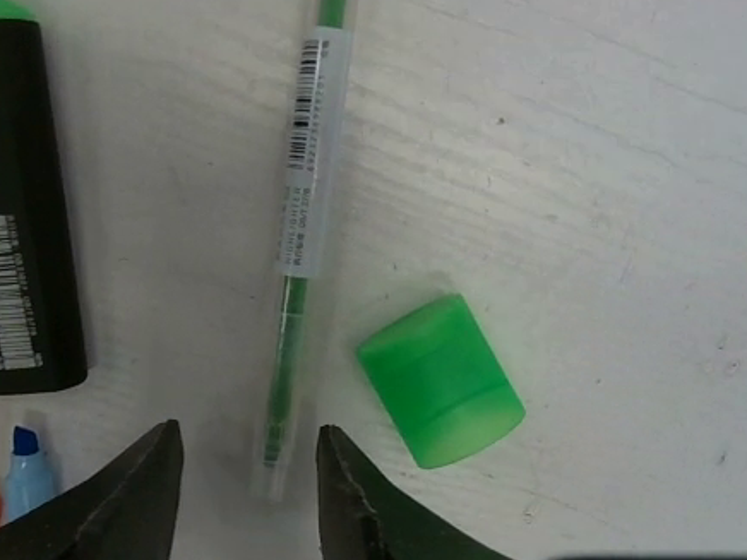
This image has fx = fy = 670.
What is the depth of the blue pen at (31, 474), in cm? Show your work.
True size ≈ 1.0 cm
Opposite edges: (7, 474), (53, 474)
Size in the image = 53 − 7 = 46 px
Depth = focal length × true size ÷ size in the image = 670 × 1.0 ÷ 46 = 14.6 cm
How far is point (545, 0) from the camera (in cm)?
13.2
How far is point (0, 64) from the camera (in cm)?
12.2
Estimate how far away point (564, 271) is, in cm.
14.7
